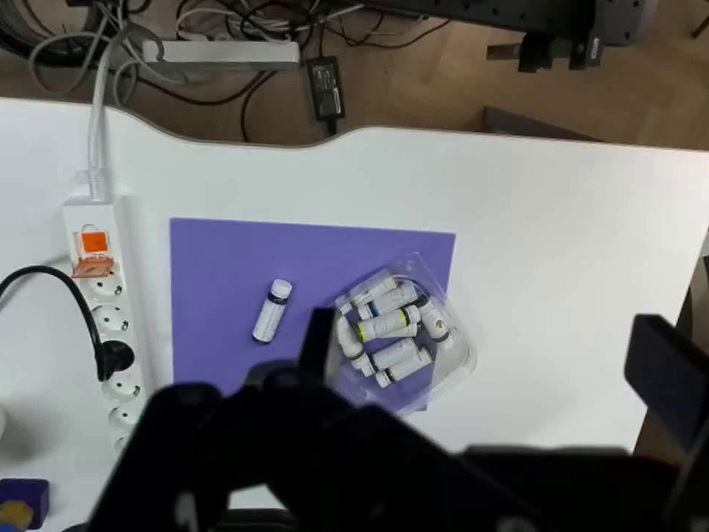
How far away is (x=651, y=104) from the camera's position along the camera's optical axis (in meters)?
1.452

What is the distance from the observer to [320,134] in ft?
4.531

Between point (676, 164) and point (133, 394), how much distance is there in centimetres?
71.8

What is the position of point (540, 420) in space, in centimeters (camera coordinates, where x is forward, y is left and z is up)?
(79.9, -28.0, -23.2)

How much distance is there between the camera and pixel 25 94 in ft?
4.187

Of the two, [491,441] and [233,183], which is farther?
[491,441]

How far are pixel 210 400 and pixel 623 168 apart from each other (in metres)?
0.673

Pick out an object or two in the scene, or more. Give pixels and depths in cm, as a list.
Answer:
- translucent orange cover (94, 267): 56.6 cm
- black plug (117, 357): 61.0 cm
- purple sheet (227, 258): 62.1 cm
- loose tube (272, 315): 63.6 cm

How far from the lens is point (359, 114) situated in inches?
52.75

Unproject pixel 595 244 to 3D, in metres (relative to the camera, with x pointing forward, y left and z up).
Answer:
(0.692, -0.315, 0.029)

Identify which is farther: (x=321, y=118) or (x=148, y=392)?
(x=321, y=118)

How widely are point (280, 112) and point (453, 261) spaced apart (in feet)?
2.743

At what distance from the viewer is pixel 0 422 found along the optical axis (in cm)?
63.5

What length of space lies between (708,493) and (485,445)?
2.554 feet

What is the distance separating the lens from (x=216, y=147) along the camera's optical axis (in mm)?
571

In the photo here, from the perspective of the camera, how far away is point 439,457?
0.085m

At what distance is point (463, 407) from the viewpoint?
764 millimetres
